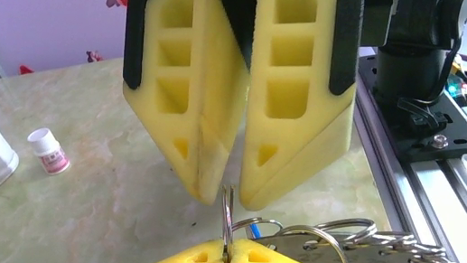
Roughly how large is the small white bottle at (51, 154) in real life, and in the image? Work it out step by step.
Actual span ~ 5.5 cm
Opposite edges: (35, 130), (61, 170)
Span in pixels = sqrt((61 - 35)**2 + (170 - 130)**2) = 48 px
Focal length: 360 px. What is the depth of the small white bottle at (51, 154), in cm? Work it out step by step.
Depth = focal length * actual span / span in pixels = 360 * 5.5 / 48 = 41.2 cm
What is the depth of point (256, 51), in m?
0.091
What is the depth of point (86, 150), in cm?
44.7
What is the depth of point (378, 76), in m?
0.370
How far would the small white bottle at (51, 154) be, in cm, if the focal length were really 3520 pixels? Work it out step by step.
Depth = focal length * actual span / span in pixels = 3520 * 5.5 / 48 = 403.3 cm
